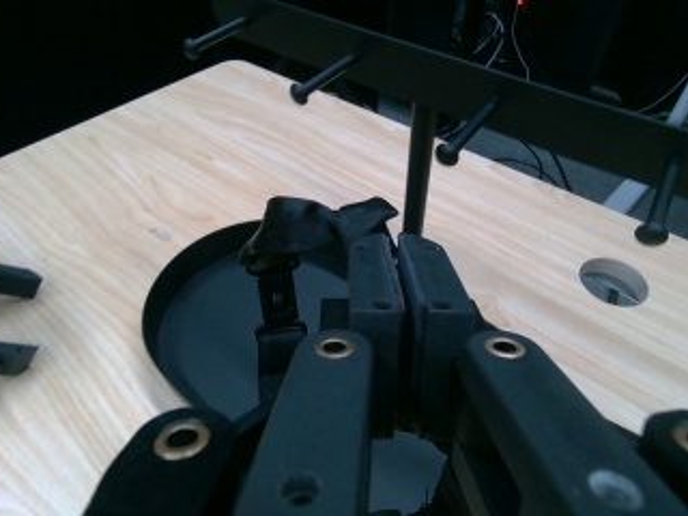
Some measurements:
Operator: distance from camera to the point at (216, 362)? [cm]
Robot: around 31.0cm
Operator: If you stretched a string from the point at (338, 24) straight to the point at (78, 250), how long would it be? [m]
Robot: around 0.306m
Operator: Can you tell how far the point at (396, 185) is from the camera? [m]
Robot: around 0.440m
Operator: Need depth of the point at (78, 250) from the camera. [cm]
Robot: around 39.3cm
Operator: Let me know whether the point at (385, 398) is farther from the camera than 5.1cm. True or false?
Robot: true
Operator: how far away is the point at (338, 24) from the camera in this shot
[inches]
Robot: around 8.0in
